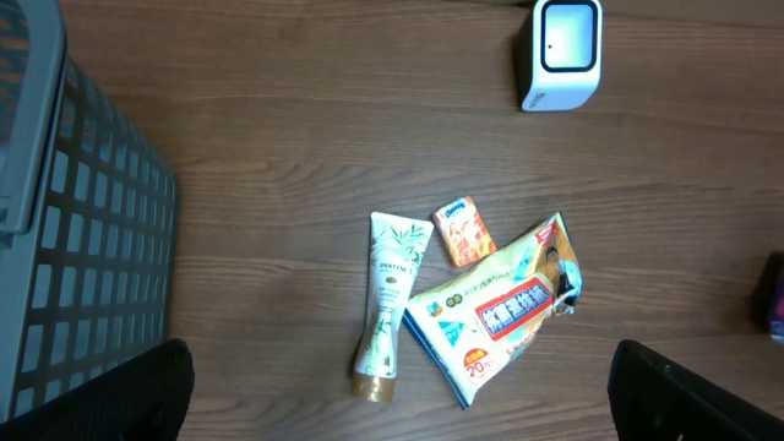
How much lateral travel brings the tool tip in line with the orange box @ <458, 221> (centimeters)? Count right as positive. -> 7.9
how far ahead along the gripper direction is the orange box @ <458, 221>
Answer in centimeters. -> 36.4
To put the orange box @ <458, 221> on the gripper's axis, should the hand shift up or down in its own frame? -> down
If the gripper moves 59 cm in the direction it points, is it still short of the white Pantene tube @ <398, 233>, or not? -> Nope
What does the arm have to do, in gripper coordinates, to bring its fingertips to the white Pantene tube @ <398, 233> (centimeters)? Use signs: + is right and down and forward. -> (0.6, 15.2, 35.5)
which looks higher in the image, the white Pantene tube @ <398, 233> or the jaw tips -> The white Pantene tube @ <398, 233>
